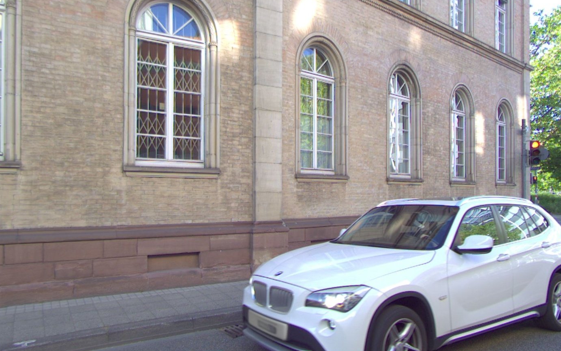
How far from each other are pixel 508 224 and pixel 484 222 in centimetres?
28

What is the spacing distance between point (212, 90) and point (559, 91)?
29488mm

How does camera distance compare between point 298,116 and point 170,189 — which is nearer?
point 170,189

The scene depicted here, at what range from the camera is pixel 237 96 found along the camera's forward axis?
6.84 meters

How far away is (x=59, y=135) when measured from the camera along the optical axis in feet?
17.7

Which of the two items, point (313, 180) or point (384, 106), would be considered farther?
point (384, 106)

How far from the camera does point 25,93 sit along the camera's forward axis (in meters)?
5.15

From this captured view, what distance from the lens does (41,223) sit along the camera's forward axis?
523 cm

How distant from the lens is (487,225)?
16.0 ft

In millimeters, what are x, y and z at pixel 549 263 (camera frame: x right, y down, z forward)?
(3046, 962, 4713)

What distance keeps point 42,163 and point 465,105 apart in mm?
11894

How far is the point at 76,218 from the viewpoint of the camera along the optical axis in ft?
17.9

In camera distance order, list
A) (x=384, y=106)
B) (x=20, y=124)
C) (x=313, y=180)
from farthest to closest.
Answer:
(x=384, y=106) → (x=313, y=180) → (x=20, y=124)

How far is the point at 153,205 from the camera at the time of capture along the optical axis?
6031mm

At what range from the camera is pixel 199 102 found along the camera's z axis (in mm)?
6698

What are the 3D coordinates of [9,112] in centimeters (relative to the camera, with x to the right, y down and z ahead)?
(-358, -80, 509)

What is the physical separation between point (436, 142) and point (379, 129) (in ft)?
8.60

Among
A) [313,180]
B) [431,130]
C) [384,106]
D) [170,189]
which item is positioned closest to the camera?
[170,189]

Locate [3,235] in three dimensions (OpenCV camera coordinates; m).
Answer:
(-3.59, 0.74, 4.95)

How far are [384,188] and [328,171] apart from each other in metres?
1.83

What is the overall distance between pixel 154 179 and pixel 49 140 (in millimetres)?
1532

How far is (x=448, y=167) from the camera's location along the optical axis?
1234cm

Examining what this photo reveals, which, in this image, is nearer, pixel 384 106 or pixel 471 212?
pixel 471 212
